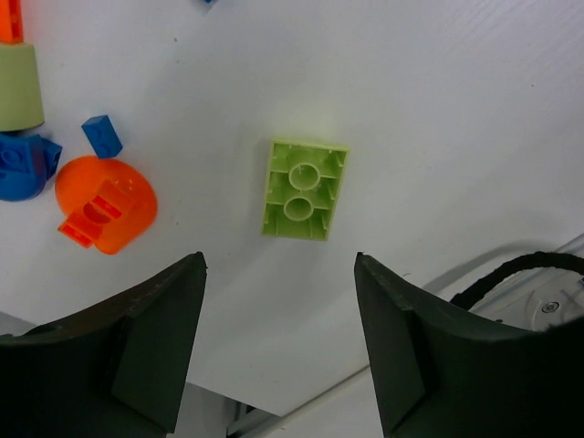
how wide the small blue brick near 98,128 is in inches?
0.4 in
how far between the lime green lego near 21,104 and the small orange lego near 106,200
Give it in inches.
1.9 in
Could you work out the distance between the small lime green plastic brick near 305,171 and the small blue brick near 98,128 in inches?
3.4 in
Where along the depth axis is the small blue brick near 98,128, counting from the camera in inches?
5.7 in
